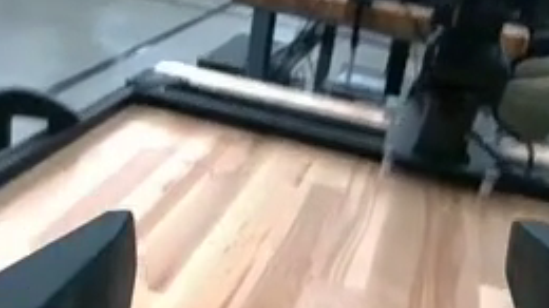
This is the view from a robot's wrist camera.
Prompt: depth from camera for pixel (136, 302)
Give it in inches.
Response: 18.8 in

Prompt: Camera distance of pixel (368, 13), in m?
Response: 1.722 m

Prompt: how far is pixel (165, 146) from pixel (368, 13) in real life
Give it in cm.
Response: 111.2 cm

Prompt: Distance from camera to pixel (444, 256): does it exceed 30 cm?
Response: Yes

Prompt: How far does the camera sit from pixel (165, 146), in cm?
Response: 72.6 cm

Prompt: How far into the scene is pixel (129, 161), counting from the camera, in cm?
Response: 68.0 cm

